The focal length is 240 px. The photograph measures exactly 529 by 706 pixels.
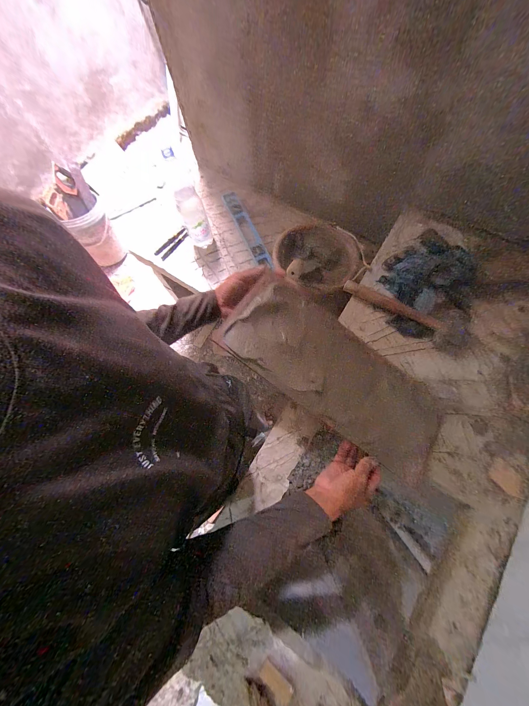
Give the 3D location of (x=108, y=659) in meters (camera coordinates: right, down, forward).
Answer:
(-0.139, 0.272, 0.215)

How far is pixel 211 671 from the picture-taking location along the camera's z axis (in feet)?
1.399

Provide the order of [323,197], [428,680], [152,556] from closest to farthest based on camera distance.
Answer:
1. [152,556]
2. [428,680]
3. [323,197]

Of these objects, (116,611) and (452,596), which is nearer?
(116,611)

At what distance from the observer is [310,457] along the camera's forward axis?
52.6 cm

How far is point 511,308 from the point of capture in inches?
23.15

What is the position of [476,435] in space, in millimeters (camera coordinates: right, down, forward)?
(461, 179, 525)

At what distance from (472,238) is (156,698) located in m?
2.280

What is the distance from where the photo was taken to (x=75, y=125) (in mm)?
1830

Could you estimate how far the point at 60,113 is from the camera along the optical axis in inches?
69.35

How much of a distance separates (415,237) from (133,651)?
930mm

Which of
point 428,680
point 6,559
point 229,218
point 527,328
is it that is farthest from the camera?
point 229,218

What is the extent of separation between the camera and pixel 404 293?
0.607 m

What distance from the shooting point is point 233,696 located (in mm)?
414

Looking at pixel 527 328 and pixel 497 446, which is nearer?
pixel 497 446

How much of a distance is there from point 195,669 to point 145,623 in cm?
34.1

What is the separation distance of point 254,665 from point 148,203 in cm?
276.8

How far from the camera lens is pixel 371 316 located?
614mm

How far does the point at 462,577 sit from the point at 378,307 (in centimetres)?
57.6

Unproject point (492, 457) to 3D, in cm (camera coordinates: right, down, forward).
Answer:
(47.8, 21.8, 50.7)

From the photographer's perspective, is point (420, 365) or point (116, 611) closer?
point (116, 611)

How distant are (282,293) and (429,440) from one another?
1.463 feet

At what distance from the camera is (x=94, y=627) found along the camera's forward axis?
0.738 ft
